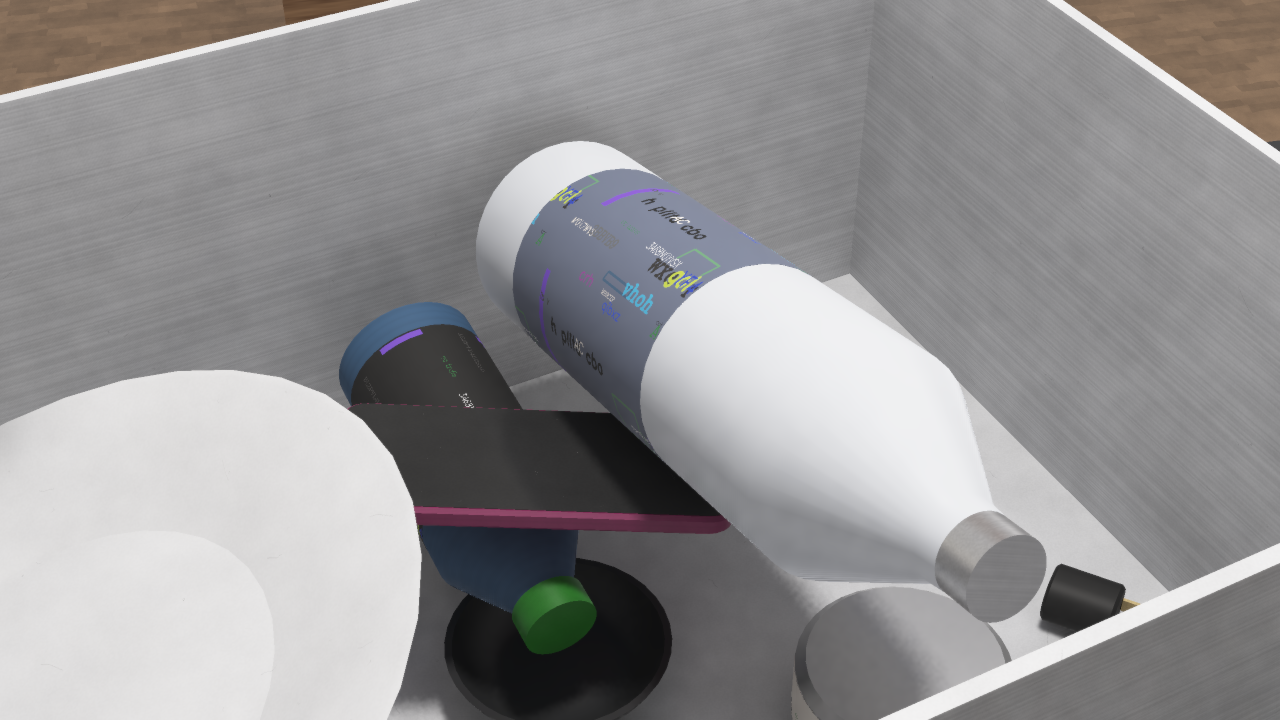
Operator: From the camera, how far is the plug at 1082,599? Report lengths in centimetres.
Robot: Roughly 73.2 cm.
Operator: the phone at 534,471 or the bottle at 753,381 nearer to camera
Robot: The bottle.
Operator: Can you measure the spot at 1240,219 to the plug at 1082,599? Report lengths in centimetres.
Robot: Roughly 17.4 cm.
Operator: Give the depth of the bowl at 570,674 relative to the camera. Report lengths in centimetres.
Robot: Roughly 72.3 cm.
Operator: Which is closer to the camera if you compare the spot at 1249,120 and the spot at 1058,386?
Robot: The spot at 1058,386.
